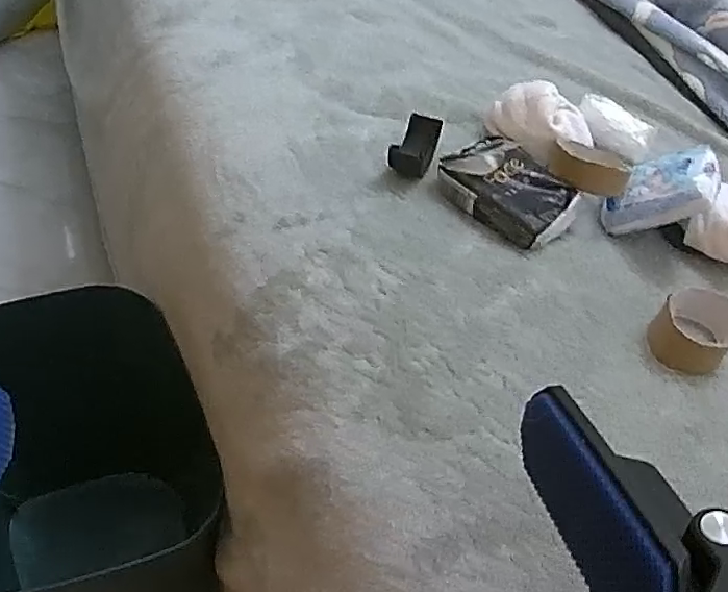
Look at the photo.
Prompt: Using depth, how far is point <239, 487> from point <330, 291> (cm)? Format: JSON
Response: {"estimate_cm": 11.4}

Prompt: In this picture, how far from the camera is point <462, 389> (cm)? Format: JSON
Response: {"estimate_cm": 27.1}

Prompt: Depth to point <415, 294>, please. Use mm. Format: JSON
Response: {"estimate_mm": 305}

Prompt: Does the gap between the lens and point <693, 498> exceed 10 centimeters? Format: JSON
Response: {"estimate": true}

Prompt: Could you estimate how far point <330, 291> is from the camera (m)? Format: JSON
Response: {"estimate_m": 0.308}

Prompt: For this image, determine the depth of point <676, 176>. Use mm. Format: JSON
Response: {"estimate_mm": 341}

